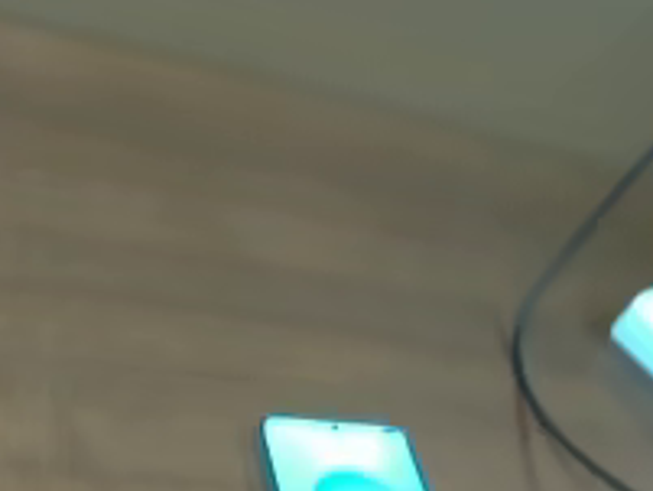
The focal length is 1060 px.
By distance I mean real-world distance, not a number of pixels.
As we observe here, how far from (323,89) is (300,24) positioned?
50 mm

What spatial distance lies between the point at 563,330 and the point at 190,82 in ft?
0.870

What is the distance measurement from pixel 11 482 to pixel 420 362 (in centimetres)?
22.1

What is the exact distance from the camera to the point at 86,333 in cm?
43.7

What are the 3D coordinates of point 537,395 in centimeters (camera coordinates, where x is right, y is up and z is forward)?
(10.6, -7.6, 53.1)

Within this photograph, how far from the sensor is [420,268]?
583 mm

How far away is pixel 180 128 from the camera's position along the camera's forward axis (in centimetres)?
60.0

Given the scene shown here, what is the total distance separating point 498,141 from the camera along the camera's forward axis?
2.497ft

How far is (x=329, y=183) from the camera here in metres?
0.620

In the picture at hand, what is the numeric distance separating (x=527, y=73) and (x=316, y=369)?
0.339 meters

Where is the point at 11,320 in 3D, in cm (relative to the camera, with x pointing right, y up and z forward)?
(-12.9, -3.1, 42.5)

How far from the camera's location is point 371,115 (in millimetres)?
712

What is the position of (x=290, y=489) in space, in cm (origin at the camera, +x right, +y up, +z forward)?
(-1.4, -9.4, 40.2)

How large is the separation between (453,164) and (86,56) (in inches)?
9.61

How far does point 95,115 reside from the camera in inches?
22.73

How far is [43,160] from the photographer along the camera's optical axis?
524mm

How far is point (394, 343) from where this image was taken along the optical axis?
518 millimetres
